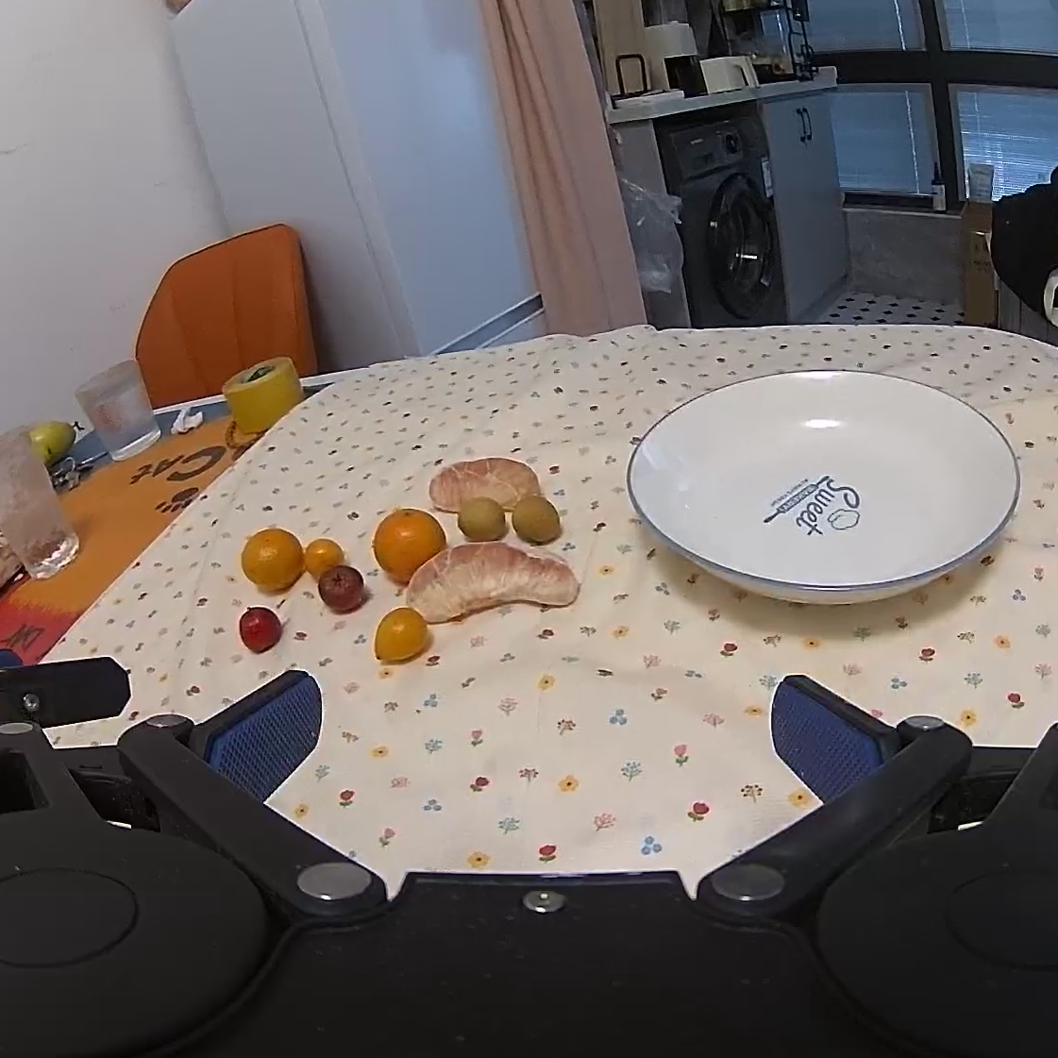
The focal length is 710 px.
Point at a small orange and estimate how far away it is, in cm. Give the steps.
Position in the image: (410, 536)
Edges: (379, 563), (432, 517)
Size in the image = √((432 - 379)² + (563 - 517)²) = 70 px
Real size ≈ 4.0 cm
Depth = focal length · real size / size in the image = 710 · 4.0 / 70 = 40.6 cm
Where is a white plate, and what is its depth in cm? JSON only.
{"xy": [797, 485], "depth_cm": 37.9}
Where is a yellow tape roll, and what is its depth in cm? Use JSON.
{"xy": [258, 395], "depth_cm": 65.5}
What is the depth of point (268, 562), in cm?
40.4
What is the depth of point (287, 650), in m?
0.363
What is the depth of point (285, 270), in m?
1.144
